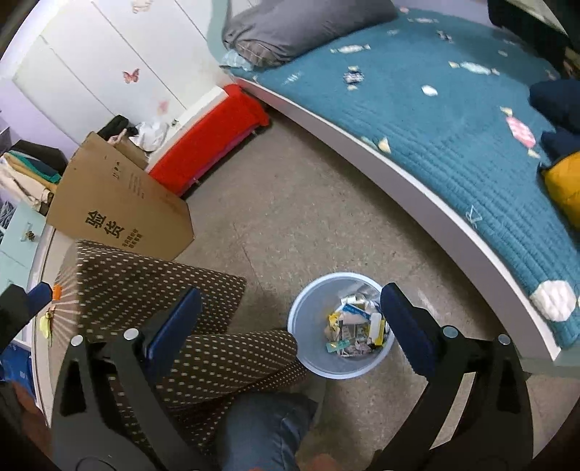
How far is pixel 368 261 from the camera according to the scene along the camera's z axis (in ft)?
2.424

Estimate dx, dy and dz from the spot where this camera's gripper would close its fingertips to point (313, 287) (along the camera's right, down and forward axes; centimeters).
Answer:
(5.3, 11.8, 39.0)

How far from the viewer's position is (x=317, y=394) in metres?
0.582

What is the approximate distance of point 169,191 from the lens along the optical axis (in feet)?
4.090

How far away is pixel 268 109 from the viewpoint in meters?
1.424

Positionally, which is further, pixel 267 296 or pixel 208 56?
pixel 208 56

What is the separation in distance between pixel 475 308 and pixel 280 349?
24.69 inches

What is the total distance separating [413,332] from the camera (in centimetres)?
7.5

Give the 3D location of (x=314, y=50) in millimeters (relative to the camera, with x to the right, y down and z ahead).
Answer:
(104, -780, 785)

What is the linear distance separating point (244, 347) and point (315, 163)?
92.2 cm

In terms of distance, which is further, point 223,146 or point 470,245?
point 223,146

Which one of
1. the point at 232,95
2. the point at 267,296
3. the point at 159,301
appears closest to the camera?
the point at 159,301

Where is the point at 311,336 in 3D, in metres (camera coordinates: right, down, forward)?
(0.054, 0.308, 0.552)

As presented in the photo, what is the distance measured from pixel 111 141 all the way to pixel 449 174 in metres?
1.494

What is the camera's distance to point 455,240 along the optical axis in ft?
1.086

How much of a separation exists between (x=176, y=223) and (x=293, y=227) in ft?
2.175

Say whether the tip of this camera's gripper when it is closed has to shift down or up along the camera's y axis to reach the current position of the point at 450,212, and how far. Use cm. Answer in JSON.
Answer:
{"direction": "up", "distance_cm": 5.6}

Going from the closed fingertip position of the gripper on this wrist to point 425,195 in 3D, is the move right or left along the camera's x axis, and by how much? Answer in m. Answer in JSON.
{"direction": "right", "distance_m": 0.241}

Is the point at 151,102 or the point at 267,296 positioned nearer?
the point at 267,296

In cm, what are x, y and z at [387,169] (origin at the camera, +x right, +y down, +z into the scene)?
(20.0, -11.3, 42.6)

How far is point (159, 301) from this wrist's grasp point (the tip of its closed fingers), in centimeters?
26.0

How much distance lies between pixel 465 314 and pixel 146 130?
5.907 feet

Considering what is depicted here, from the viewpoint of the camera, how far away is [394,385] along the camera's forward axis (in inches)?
19.97

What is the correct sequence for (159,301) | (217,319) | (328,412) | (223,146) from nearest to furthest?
1. (159,301)
2. (217,319)
3. (328,412)
4. (223,146)

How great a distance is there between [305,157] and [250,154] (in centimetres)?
39.6

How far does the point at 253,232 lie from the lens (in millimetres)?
1029

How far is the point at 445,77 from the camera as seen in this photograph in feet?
1.317
